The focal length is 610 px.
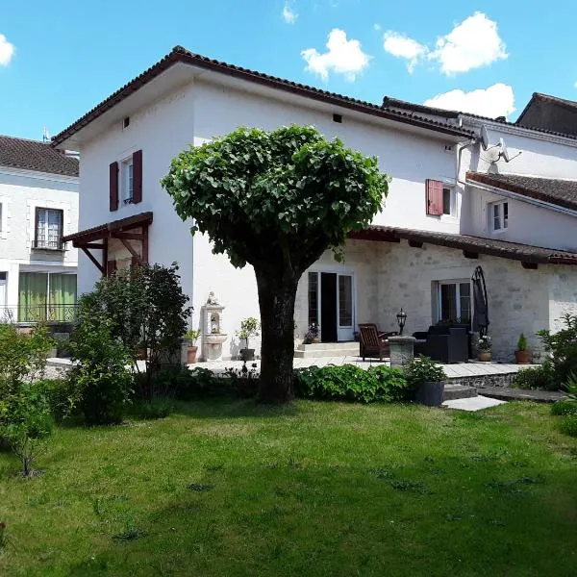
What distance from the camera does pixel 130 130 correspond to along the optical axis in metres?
16.1

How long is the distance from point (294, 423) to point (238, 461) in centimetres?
177

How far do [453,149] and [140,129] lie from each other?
30.3 ft

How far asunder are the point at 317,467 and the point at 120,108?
12785mm

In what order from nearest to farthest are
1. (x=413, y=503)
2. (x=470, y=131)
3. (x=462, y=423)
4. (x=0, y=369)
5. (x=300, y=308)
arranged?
1. (x=413, y=503)
2. (x=0, y=369)
3. (x=462, y=423)
4. (x=300, y=308)
5. (x=470, y=131)

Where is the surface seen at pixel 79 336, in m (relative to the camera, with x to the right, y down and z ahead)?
(-2.58, 0.59, 7.49)

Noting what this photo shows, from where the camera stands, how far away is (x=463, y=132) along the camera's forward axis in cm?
1783

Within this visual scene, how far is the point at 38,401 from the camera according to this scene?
5.85 metres

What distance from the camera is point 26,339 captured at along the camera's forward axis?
6.26 metres

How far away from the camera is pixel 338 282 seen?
16.2 m

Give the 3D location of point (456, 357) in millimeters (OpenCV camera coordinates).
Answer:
(3611, 1479, 13086)

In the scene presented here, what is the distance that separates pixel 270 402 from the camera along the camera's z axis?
8570mm

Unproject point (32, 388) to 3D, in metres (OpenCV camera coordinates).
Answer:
(-2.49, 0.98, 5.91)

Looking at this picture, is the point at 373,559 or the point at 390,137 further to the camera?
the point at 390,137

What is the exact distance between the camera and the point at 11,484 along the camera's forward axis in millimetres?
5051

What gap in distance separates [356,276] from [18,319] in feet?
45.3

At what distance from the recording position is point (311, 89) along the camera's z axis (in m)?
14.5

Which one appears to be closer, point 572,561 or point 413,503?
point 572,561

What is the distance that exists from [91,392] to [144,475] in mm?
2305

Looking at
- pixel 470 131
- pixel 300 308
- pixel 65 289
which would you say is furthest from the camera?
pixel 65 289

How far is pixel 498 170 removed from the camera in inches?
775

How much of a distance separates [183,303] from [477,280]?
8003mm

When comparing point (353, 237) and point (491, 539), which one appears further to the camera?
point (353, 237)
